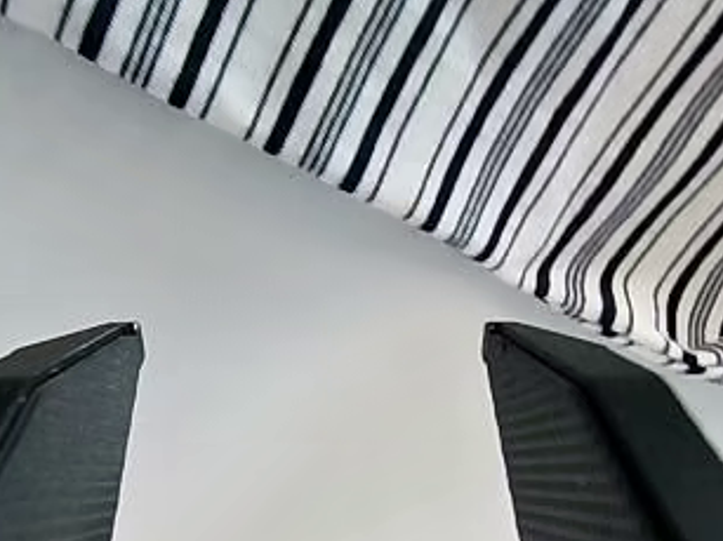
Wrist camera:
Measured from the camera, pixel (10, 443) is 6.3 cm away.
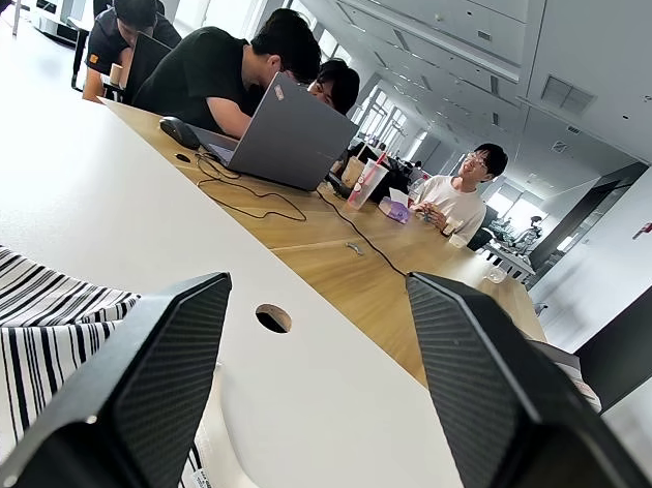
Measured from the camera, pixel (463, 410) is 6.9 cm away.
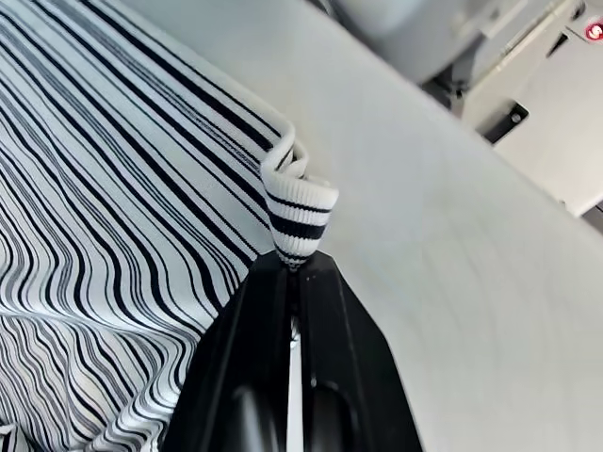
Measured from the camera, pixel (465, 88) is 20.5 cm away.
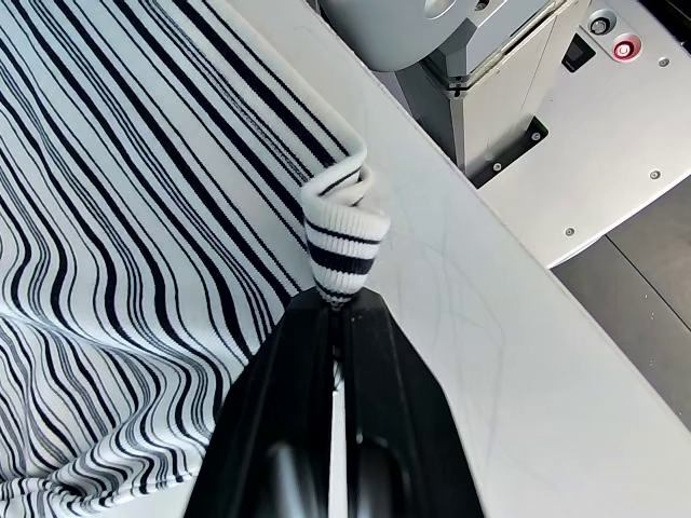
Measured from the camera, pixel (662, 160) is 41.2 cm away.
